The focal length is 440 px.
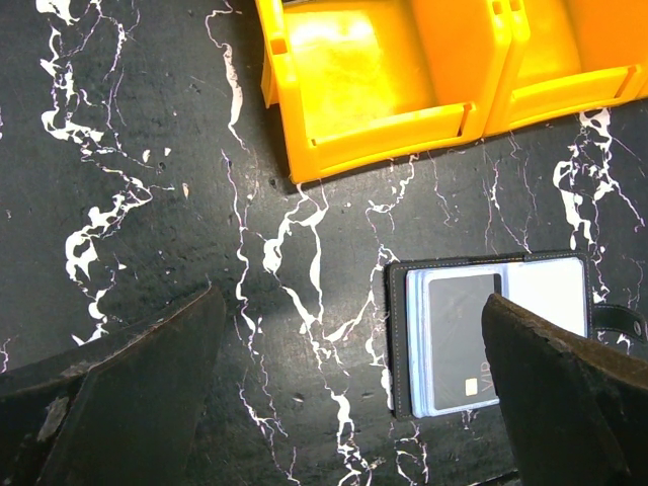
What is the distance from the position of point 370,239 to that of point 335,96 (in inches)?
3.62

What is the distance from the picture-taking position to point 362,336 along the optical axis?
282 mm

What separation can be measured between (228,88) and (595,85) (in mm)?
230

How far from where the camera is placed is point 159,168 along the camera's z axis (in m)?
0.261

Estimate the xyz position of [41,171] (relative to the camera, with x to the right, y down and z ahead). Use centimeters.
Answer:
(-15.5, -3.9, 25.0)

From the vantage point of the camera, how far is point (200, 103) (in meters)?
0.264

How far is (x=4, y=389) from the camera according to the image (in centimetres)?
6.8

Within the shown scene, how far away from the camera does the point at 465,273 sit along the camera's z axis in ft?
0.921

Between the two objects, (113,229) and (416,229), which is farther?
(416,229)

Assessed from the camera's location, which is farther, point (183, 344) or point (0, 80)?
point (0, 80)

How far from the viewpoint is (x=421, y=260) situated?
0.945 ft

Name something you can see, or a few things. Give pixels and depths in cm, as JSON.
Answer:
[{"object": "card holder", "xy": [549, 295], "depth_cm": 29.4}, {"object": "bench", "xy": [139, 152], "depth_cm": 25.9}, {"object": "dark card", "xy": [456, 333], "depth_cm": 27.9}]

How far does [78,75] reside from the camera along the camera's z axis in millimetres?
253

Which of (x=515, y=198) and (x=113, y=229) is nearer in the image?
(x=113, y=229)

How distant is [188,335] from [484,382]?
22.8 centimetres

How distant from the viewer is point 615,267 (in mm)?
316

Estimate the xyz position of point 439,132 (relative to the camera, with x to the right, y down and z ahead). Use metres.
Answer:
(0.068, -0.064, 0.251)

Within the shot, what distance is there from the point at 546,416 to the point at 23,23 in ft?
1.003
